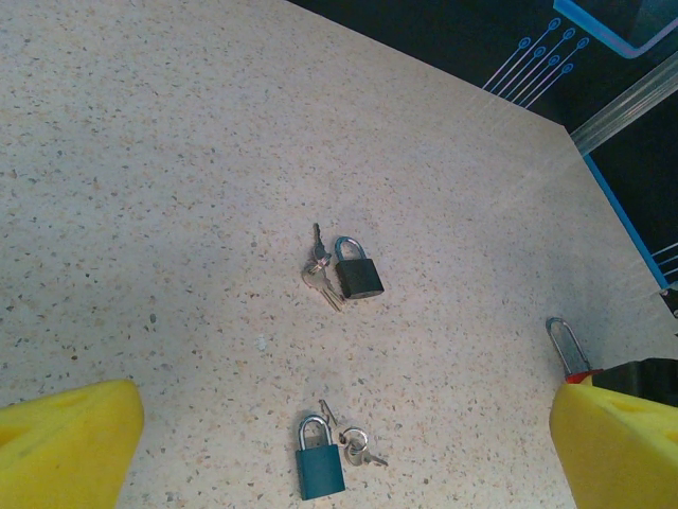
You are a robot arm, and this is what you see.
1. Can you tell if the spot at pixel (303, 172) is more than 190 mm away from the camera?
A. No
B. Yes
B
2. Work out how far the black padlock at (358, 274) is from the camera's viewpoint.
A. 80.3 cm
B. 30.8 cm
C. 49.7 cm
B
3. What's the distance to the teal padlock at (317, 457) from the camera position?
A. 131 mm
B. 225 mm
B
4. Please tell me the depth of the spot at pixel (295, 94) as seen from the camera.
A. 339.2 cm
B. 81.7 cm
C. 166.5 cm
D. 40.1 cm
D
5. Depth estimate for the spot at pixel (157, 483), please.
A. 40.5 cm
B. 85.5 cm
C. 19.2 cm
C
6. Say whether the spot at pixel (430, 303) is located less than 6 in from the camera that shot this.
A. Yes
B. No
B
